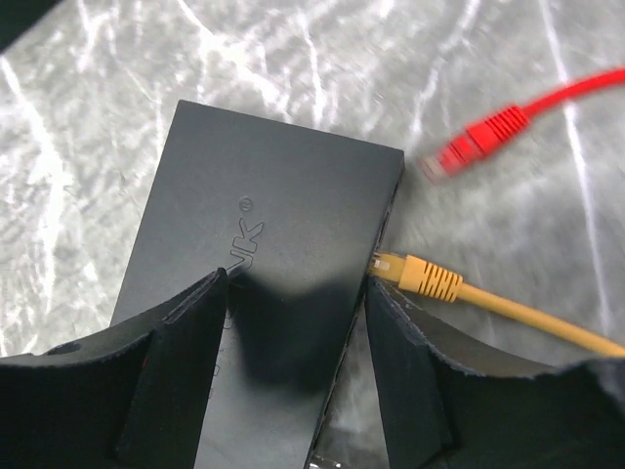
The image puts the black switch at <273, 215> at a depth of 5.9 inches.
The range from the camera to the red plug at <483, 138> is 5.7 inches.
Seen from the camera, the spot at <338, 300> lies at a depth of 5.6 inches.
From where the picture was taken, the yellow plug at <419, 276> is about 5.8 inches away.
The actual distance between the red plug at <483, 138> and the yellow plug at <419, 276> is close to 2.3 inches.
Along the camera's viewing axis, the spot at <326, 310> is 5.7 inches out.
